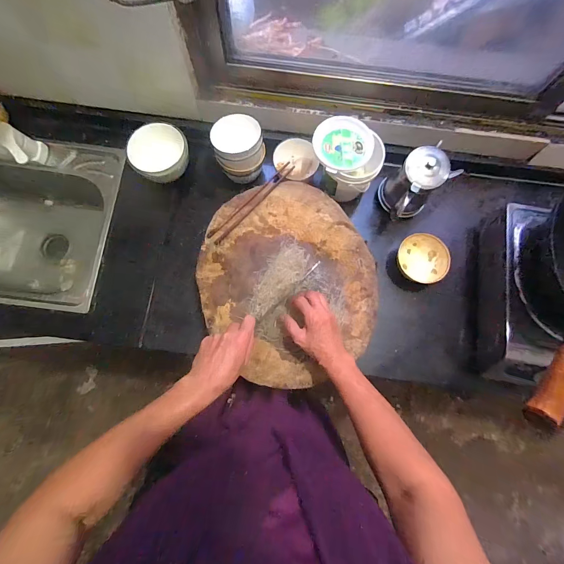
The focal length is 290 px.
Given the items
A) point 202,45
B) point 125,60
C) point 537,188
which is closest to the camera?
point 202,45

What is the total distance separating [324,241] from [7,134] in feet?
2.407

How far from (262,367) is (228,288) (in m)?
0.171

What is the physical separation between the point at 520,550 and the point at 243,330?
158.8cm

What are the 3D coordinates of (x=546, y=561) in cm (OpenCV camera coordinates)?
(103.9, 109.5, 114.6)

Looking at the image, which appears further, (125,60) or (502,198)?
(502,198)

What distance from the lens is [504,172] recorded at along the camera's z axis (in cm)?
72.2

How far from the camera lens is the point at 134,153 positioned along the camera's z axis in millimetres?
648

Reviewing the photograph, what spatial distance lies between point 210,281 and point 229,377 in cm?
22.5

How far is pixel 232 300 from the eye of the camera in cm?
59.0

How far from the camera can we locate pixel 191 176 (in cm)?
73.4

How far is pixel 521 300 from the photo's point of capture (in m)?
0.575

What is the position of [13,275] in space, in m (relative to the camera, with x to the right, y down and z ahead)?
(-0.856, -0.021, 0.932)

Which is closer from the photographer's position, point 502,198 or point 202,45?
point 202,45

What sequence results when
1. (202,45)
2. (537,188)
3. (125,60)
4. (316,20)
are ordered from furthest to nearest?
(316,20) → (537,188) → (125,60) → (202,45)

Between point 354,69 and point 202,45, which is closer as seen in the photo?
point 202,45

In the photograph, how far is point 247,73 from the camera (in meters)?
0.619

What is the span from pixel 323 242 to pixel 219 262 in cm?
22.3

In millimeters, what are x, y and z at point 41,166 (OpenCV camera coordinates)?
(-588, -282, 713)

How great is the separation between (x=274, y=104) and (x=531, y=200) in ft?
2.169

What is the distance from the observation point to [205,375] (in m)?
0.424

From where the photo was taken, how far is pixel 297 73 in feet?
2.097

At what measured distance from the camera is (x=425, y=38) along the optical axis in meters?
0.704
